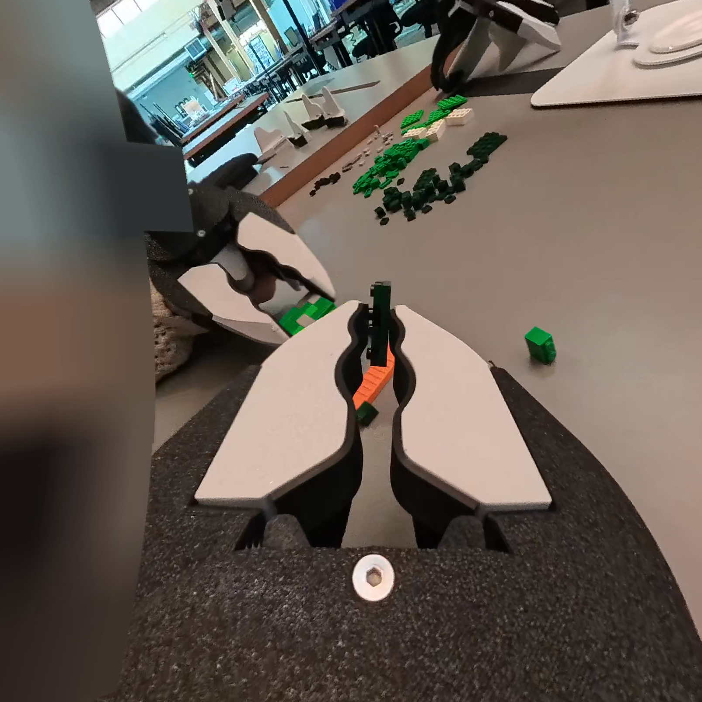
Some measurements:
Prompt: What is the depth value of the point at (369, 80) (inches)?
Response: 29.4in

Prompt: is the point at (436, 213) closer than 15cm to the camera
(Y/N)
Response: N

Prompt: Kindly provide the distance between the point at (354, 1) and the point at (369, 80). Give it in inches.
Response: 116.5in

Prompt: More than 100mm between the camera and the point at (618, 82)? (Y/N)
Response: Y

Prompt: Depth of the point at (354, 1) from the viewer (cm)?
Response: 270.6cm

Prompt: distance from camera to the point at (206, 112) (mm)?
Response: 4644mm

